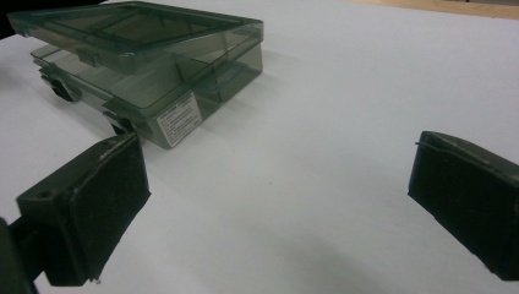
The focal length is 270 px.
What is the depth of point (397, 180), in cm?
16.1
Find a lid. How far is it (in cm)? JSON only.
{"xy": [109, 27], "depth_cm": 29.8}
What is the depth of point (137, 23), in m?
0.30
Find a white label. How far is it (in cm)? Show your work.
Pixel: (179, 119)
Edges: (163, 132), (198, 107)
Span in pixels = √((198 - 163)² + (132 - 107)²) = 43 px
Actual span ≈ 3.3 cm
Distance = focal length · actual span / span in pixels = 270 · 3.3 / 43 = 20.7 cm
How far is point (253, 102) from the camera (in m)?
0.23
